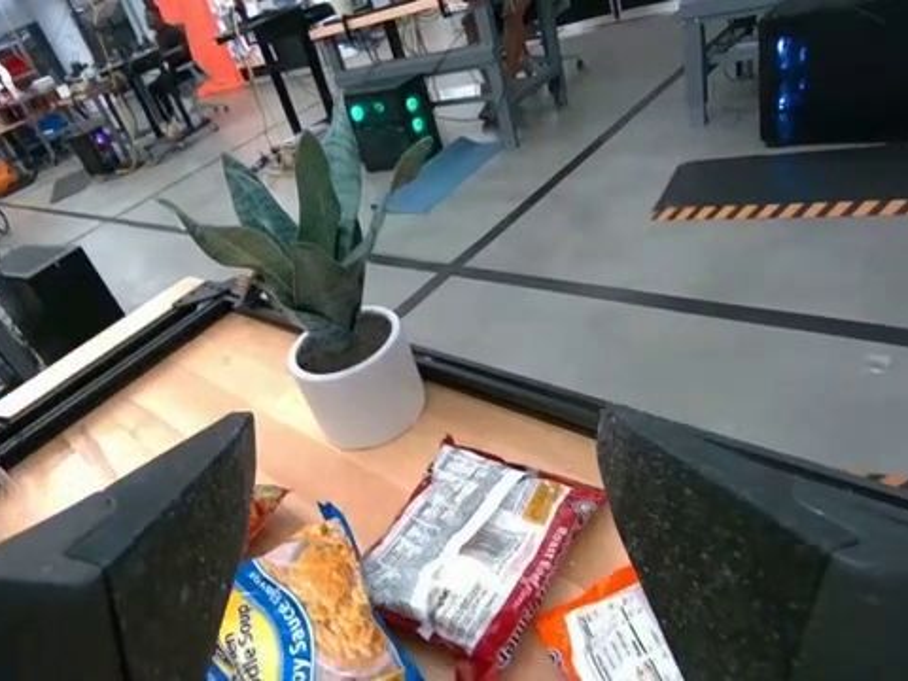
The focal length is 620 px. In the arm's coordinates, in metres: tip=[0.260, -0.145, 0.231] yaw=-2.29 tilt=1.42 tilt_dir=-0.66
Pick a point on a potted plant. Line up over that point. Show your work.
Potted plant: at (352, 366)
Spot straight below the gripper: below the image
Gap right in the image ≈ -0.084 m
Gap up in the image ≈ 0.313 m
Image right, in the arm's axes = (cos(yaw), sin(yaw)) = (cos(-2.29), sin(-2.29)) = (-0.659, -0.752)
Image up, in the arm's axes = (-sin(yaw), cos(yaw)) = (0.752, -0.659)
Move = gap right × image right + gap up × image up = -0.084 × (-0.659, -0.752) + 0.313 × (0.752, -0.659) = (0.291, -0.143) m
Target = tip + move = (0.260, -0.145) + (0.291, -0.143) = (0.551, -0.288) m
Distance to move = √(0.291² + (-0.143)²) = 0.324 m
Lined up before moving (within 0.02 m)? 0.324 ≥ 0.02, so no
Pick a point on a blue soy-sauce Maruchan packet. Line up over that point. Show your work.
Blue soy-sauce Maruchan packet: at (301, 630)
Spot straight below the gripper: below the image
Gap right in the image ≈ -0.118 m
Gap up in the image ≈ 0.116 m
Image right, in the arm's axes = (cos(yaw), sin(yaw)) = (cos(-2.29), sin(-2.29)) = (-0.659, -0.752)
Image up, in the arm's axes = (-sin(yaw), cos(yaw)) = (0.752, -0.659)
Move = gap right × image right + gap up × image up = -0.118 × (-0.659, -0.752) + 0.116 × (0.752, -0.659) = (0.165, 0.012) m
Target = tip + move = (0.260, -0.145) + (0.165, 0.012) = (0.425, -0.133) m
Distance to move = √(0.165² + 0.012²) = 0.165 m
Lined up before moving (within 0.02 m)? 0.165 ≥ 0.02, so no
